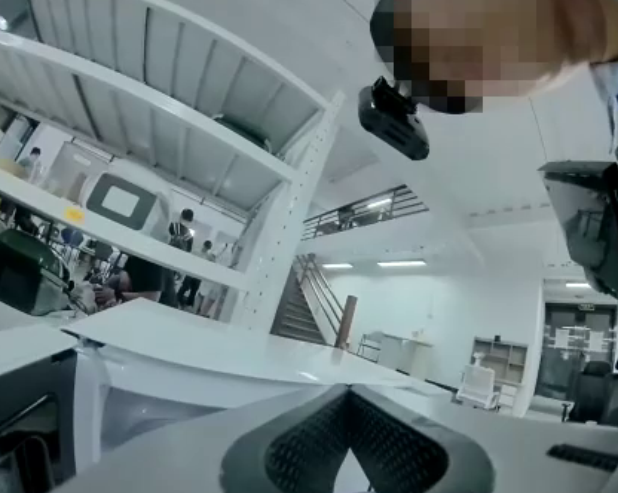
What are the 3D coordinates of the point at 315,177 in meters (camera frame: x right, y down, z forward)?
(0.036, -0.434, 1.401)

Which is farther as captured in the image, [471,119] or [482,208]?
[482,208]

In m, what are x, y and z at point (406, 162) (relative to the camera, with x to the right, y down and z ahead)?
(0.937, -0.861, 2.060)

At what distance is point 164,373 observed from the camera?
13.1 centimetres

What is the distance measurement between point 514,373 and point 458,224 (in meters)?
2.373

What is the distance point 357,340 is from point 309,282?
1654 mm

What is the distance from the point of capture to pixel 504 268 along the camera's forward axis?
9.492 ft

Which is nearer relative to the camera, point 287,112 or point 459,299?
point 287,112

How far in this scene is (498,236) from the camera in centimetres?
271.1

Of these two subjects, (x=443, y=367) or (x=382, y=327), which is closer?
(x=443, y=367)

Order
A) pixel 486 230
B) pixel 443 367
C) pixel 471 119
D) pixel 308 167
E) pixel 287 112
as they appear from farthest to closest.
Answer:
pixel 443 367 → pixel 486 230 → pixel 471 119 → pixel 287 112 → pixel 308 167

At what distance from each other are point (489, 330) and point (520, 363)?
27.96 inches

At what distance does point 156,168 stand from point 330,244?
4203mm

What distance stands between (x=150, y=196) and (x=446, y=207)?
9.218ft

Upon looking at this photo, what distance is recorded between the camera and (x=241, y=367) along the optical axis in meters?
0.169

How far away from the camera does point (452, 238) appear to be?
3.288 metres

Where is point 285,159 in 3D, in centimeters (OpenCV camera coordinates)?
(-14.8, -53.6, 137.5)

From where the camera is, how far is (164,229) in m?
0.794

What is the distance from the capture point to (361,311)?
474.2cm

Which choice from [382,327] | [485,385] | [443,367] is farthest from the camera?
[382,327]

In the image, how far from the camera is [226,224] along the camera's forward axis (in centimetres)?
565.4

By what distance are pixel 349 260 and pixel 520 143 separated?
4168mm

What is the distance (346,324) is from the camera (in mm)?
3700
